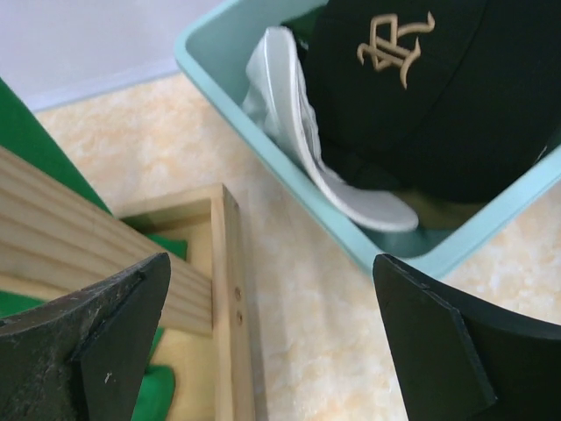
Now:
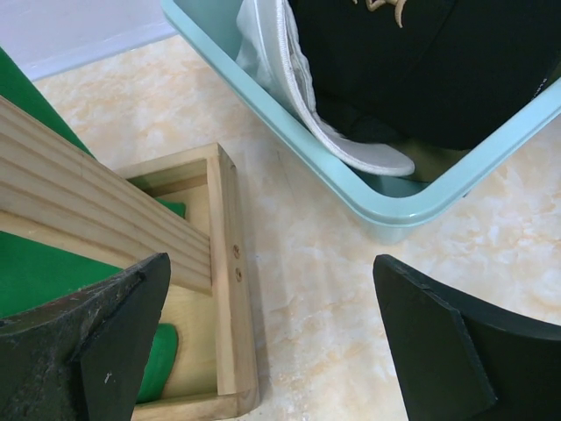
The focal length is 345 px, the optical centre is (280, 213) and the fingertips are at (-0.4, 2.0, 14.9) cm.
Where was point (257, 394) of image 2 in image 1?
out of view
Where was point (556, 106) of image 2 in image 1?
[557, 174]
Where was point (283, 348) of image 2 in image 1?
[282, 395]
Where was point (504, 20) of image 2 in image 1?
[504, 90]
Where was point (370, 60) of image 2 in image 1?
[374, 115]
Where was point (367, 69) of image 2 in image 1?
[372, 123]
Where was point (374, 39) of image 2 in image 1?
[379, 97]
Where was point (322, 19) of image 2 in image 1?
[328, 74]
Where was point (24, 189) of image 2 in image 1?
[38, 252]
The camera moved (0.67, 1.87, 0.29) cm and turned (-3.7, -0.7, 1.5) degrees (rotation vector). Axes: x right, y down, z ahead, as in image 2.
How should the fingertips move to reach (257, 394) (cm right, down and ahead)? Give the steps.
Same point in image 1: out of view, so can't triangulate
Depth ≈ 27.9 cm
Right of the camera ≈ -1.9 cm
Down from the camera ≈ 14.8 cm
From the fingertips = (right, down, depth) - fingertips = (-1.9, 14.8, 27.9) - (-0.4, 2.0, 14.9) = (-1.5, 12.8, 13.0) cm
Between the fingers? no
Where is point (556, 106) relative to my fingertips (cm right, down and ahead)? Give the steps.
Same point in image 1: (557, 174)
Lens distortion: small
Corrected for the turn = (557, 174) rotated by (3.7, 0.7, -1.5) degrees = (565, 143)
Shift in y = 143 - 106 = 37 px
Pixels from centre = 143 - 213 = -70 px
Depth = (focal length * move down - pixels from centre * move ahead) / shift = (345 * 1.87 - (-70) * 0.29) / 37 = (645.15 - (-20.3)) / 37 = 665.45 / 37 = 18.0 cm
Right of the camera ≈ 14.6 cm
Down from the camera ≈ -5.7 cm
From the fingertips = (right, down, depth) - fingertips = (14.6, -5.7, 18.0) - (-0.4, 2.0, 14.9) = (15.0, -7.7, 3.1) cm
Between the fingers? no
